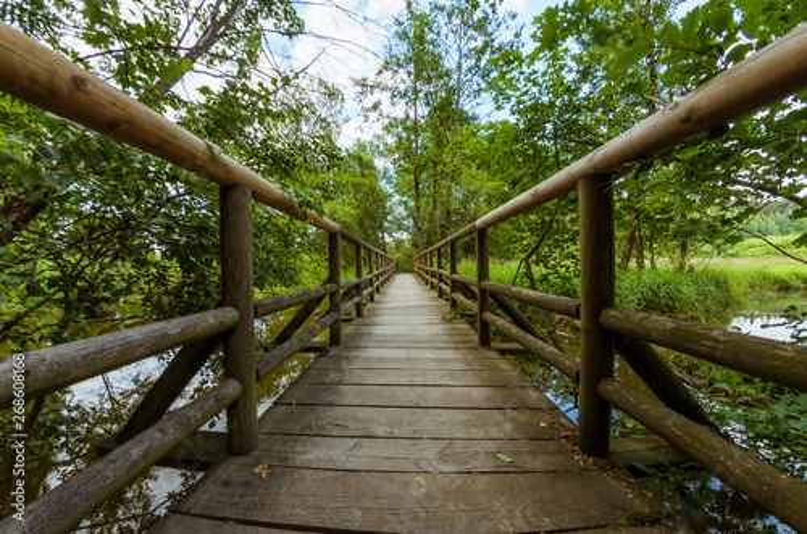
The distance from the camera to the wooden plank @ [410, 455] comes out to 137 cm.
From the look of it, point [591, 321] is 132 cm from the camera.
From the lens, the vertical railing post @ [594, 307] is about 131 cm away.
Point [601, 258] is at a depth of 131 cm.
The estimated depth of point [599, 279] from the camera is 131 cm.
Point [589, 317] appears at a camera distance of 132 cm.
